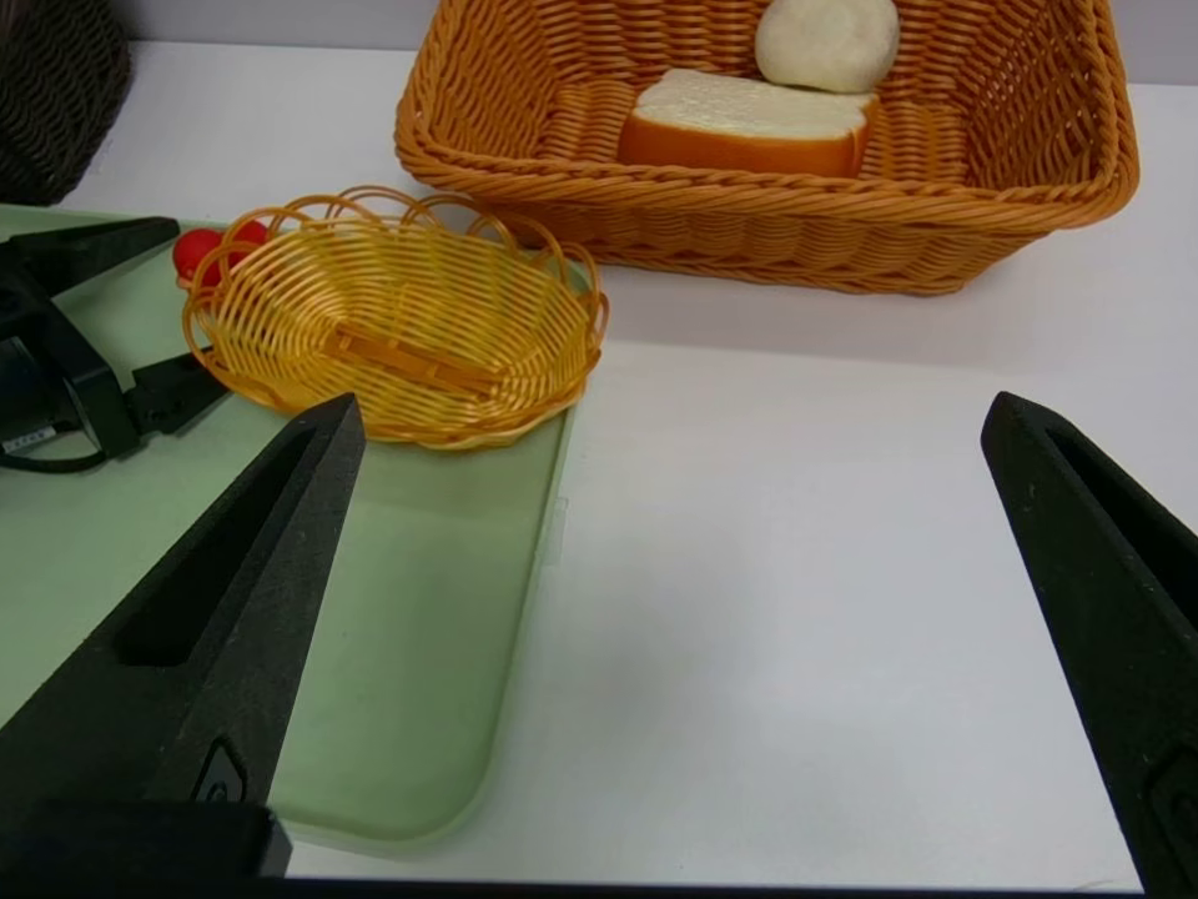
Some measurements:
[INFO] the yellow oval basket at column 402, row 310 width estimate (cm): 10.8
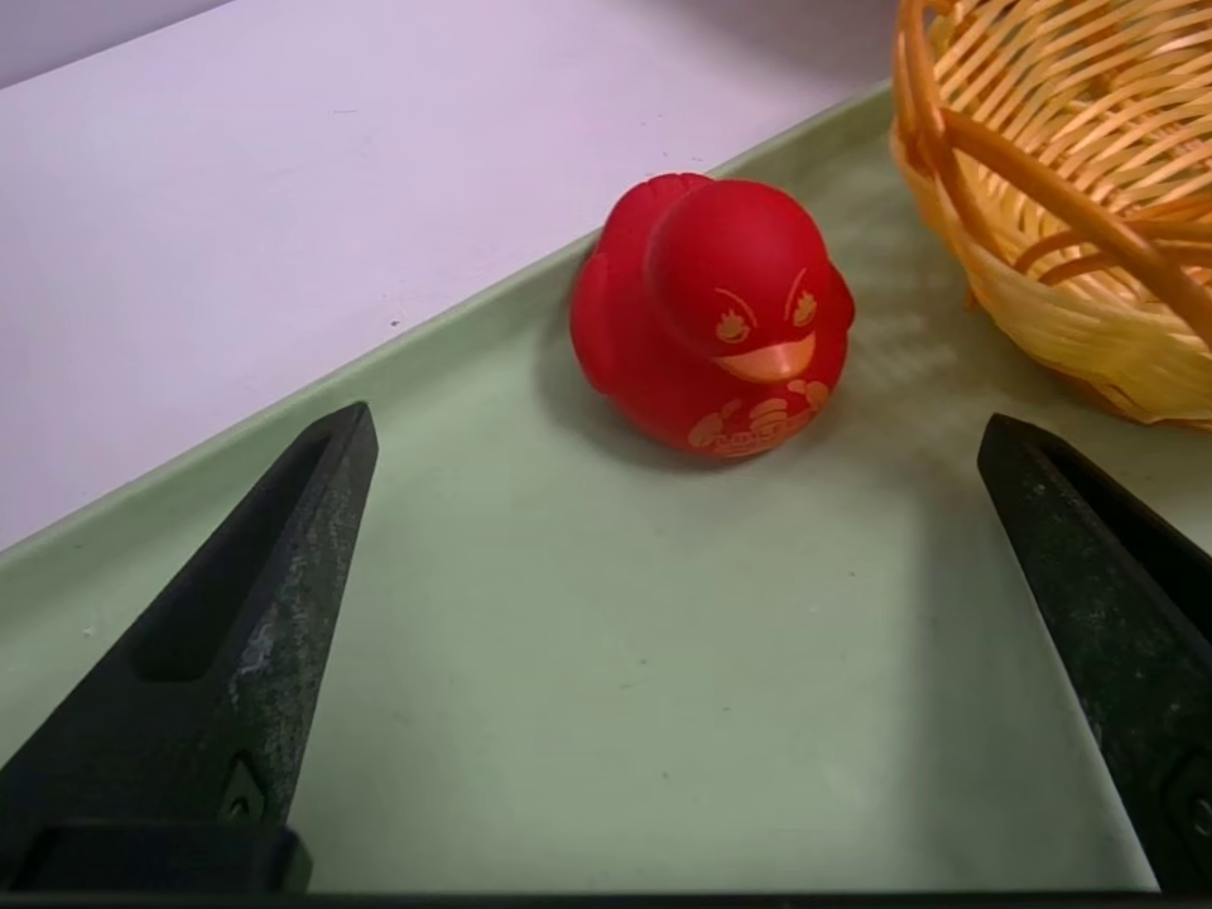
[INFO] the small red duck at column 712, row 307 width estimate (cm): 4.5
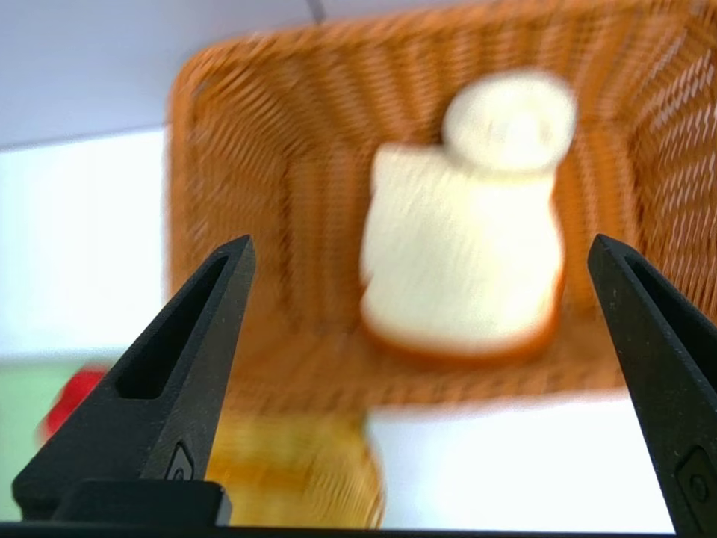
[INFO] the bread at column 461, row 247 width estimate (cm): 9.7
